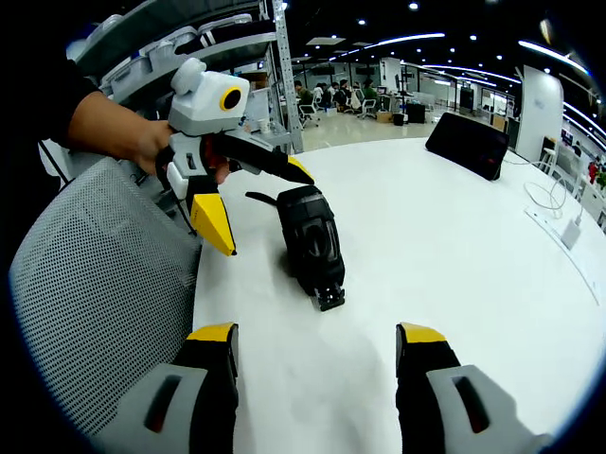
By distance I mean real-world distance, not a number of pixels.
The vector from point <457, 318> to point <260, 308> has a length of 7.7 in.
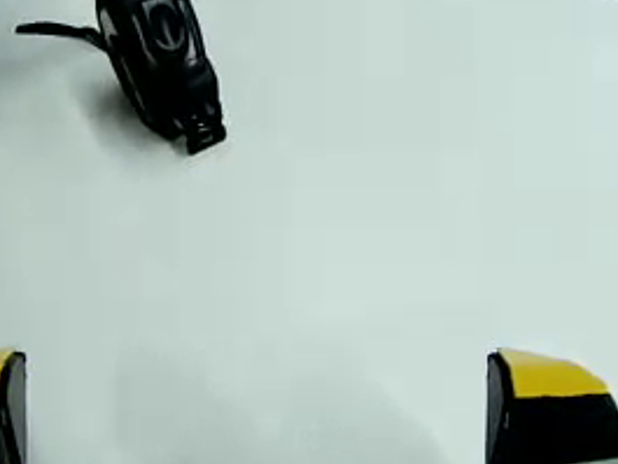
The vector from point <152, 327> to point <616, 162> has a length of 10.2 in.
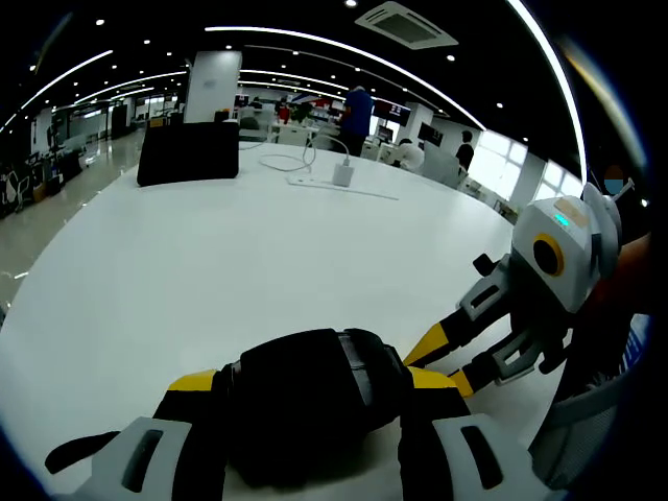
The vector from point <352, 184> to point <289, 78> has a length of 256.6 in.
